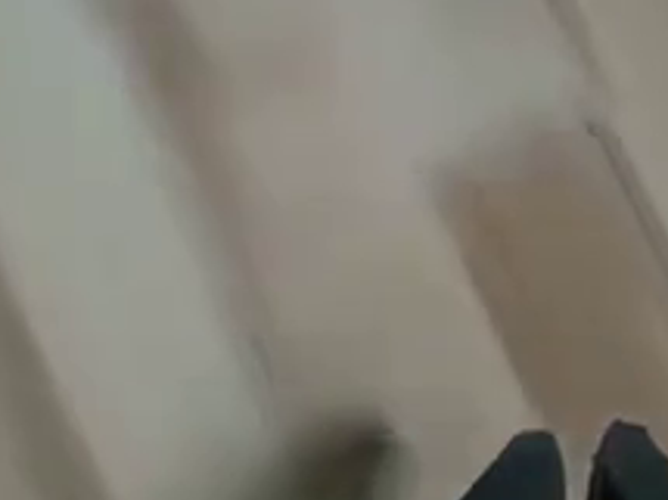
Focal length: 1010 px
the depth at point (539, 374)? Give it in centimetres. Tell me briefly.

That's 20.4 cm.

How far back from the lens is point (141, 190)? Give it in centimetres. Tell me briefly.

Its depth is about 21.8 cm.

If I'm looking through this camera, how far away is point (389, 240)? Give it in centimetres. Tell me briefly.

20.9 cm, roughly.

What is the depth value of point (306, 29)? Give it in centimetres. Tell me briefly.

Its depth is about 21.2 cm.

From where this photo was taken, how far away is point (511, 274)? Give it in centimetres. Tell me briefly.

Roughly 20.5 cm from the viewpoint.

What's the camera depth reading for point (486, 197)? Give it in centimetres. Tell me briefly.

Roughly 20.6 cm from the viewpoint.

